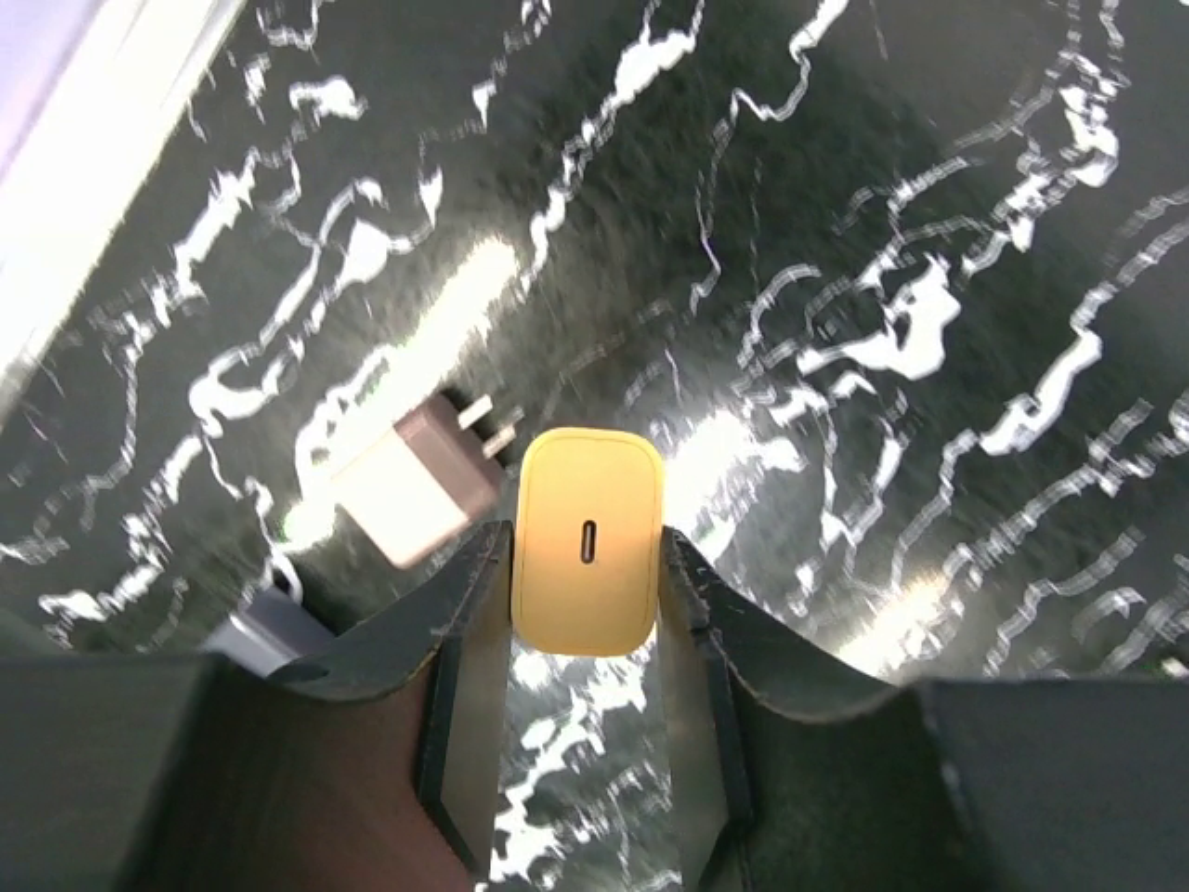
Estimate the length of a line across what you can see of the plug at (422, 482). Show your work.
True size: about 4.9 cm
Edge pixels: (362, 531), (478, 437)
Apparent size = sqrt((478 - 362)^2 + (531 - 437)^2) = 149 px
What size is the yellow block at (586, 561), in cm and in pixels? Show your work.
True size: about 4.2 cm
Edge pixels: (580, 655), (595, 429)
Apparent size = sqrt((595 - 580)^2 + (655 - 429)^2) = 226 px
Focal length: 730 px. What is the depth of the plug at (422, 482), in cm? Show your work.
Depth = focal length * true size / apparent size = 730 * 4.9 / 149 = 24.0 cm
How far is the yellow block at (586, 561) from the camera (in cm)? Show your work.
Depth = focal length * true size / apparent size = 730 * 4.2 / 226 = 13.6 cm
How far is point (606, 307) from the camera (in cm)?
24.6
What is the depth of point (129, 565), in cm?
26.9
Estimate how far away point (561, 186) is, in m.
0.236
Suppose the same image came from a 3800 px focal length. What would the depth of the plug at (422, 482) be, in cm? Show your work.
Depth = focal length * true size / apparent size = 3800 * 4.9 / 149 = 125.0 cm
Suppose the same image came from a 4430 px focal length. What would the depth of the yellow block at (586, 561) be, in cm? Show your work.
Depth = focal length * true size / apparent size = 4430 * 4.2 / 226 = 82.3 cm
